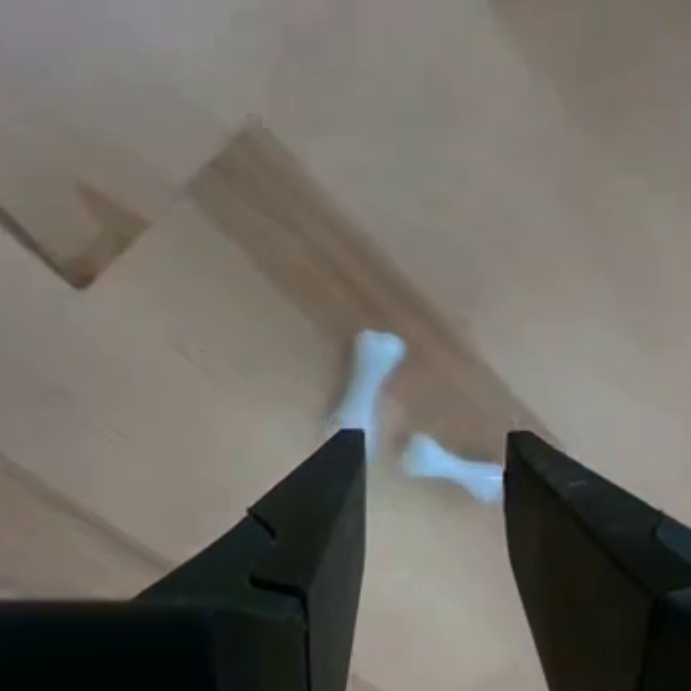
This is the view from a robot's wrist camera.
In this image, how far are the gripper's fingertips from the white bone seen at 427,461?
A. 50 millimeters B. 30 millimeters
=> B
